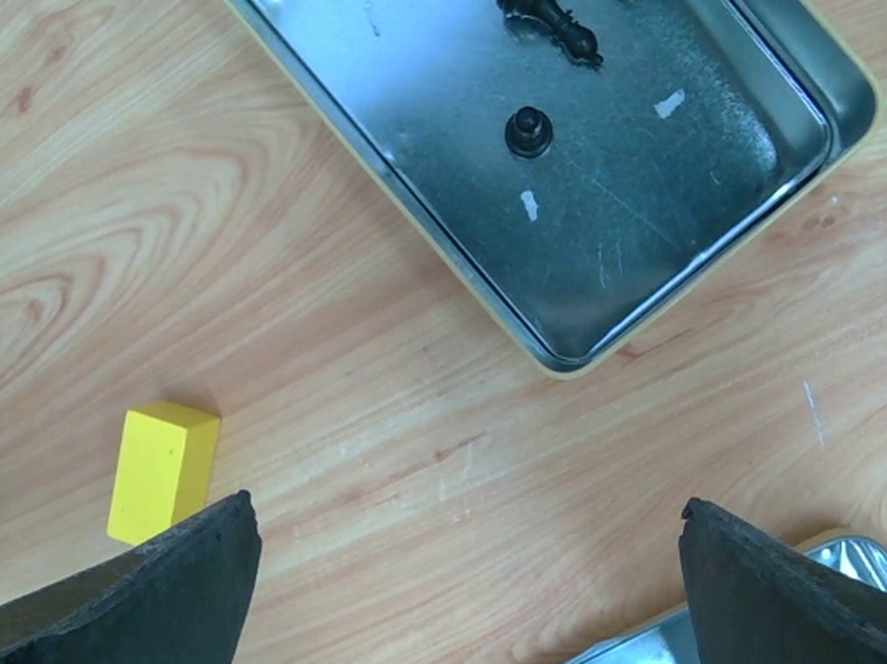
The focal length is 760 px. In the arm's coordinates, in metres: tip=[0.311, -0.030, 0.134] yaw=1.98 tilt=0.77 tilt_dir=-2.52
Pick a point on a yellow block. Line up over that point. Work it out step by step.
Yellow block: at (166, 453)
Going straight down, the gripper lands at: (536, 425)
Error right in the image ~ -0.130 m
Error up in the image ~ -0.012 m
Image right, in the arm's axes = (cos(yaw), sin(yaw)) = (cos(1.98), sin(1.98)) = (-0.398, 0.917)
Image up, in the arm's axes = (-sin(yaw), cos(yaw)) = (-0.917, -0.398)
Move = error right * image right + error up * image up = -0.130 * (-0.398, 0.917) + (-0.012) * (-0.917, -0.398) = (0.063, -0.114) m
New position = tip + move = (0.311, -0.030) + (0.063, -0.114) = (0.374, -0.144) m
Length of the move = sqrt(0.063**2 + (-0.114)**2) = 0.130 m
Lined up before the move (within 0.02 m)? 0.130 >= 0.02, so no
